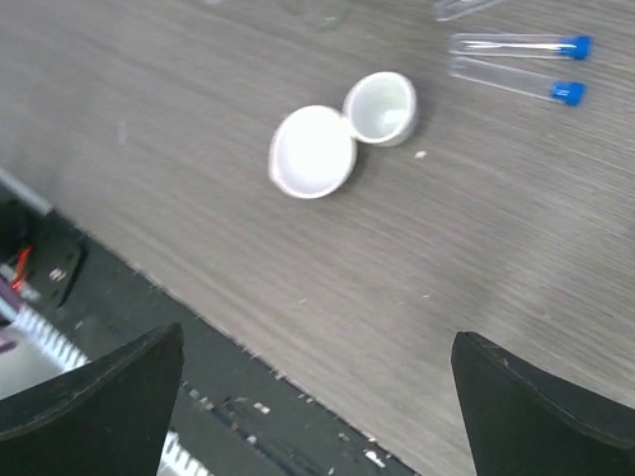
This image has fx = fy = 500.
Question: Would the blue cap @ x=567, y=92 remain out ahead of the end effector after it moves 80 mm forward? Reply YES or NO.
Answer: YES.

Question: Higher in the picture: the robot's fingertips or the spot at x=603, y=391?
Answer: The robot's fingertips.

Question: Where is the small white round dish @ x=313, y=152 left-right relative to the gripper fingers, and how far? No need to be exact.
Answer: Left by 6 mm.

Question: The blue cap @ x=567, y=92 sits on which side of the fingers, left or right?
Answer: Right.

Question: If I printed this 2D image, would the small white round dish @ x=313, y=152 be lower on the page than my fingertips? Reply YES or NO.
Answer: NO.

